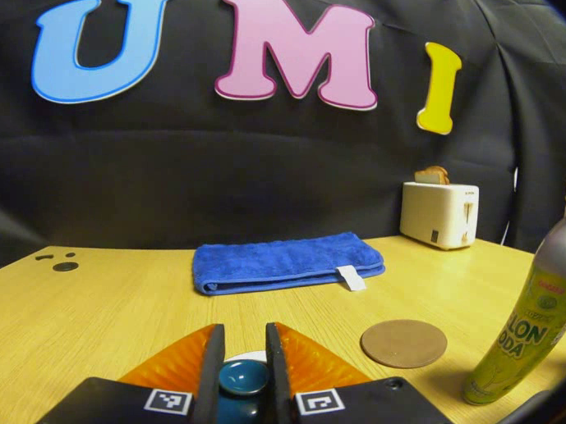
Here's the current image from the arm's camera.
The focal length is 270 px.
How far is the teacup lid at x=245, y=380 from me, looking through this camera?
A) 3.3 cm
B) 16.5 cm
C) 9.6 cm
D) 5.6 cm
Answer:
C)
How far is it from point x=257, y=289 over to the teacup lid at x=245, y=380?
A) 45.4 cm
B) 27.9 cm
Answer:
B)
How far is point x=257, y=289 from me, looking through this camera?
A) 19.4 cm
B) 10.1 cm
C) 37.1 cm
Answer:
C)
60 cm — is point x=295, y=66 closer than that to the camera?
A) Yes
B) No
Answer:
A)
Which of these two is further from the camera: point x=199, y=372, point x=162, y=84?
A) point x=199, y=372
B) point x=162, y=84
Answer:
B)
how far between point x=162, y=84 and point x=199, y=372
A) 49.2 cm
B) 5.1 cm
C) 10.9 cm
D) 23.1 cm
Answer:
A)
